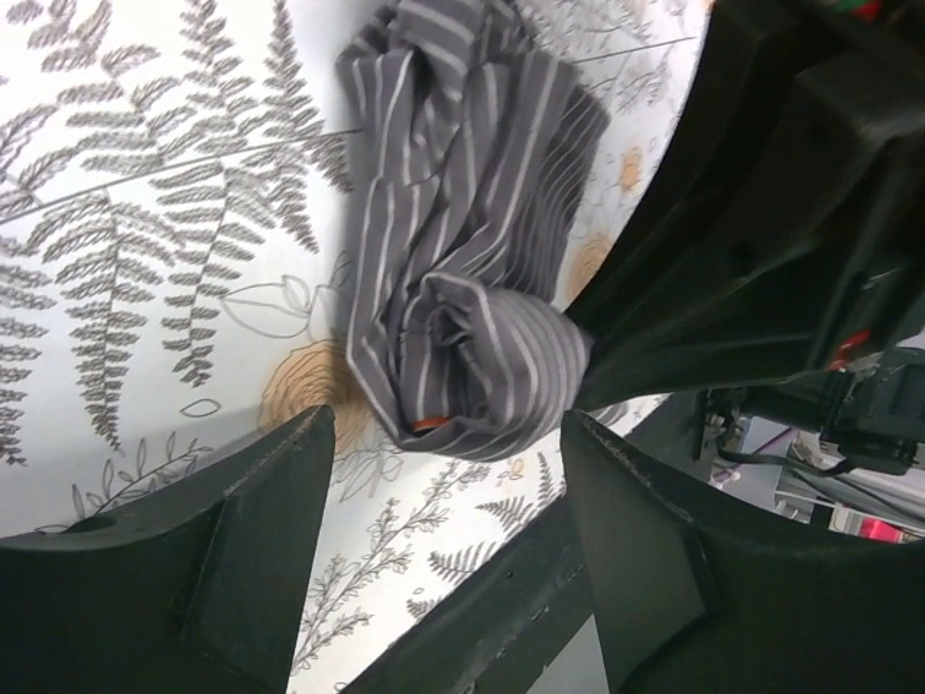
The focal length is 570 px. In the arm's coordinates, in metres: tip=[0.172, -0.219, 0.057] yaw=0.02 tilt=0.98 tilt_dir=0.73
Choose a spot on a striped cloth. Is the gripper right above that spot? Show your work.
Striped cloth: pixel (483, 129)
Going straight down, the gripper lands at: (429, 414)
Error right in the image ≈ 0.024 m
Error up in the image ≈ 0.074 m
Image right, in the arm's axes = (cos(yaw), sin(yaw)) = (cos(0.02), sin(0.02)) = (1.000, 0.020)
Image up, in the arm's axes = (-sin(yaw), cos(yaw)) = (-0.020, 1.000)
Move = error right * image right + error up * image up = 0.024 * (1.000, 0.020) + 0.074 * (-0.020, 1.000) = (0.023, 0.074) m
Target = tip + move = (0.172, -0.219) + (0.023, 0.074) = (0.195, -0.145) m
Length of the move = sqrt(0.023^2 + 0.074^2) = 0.077 m
Lined up (within 0.02 m)? 0.077 >= 0.02, so no
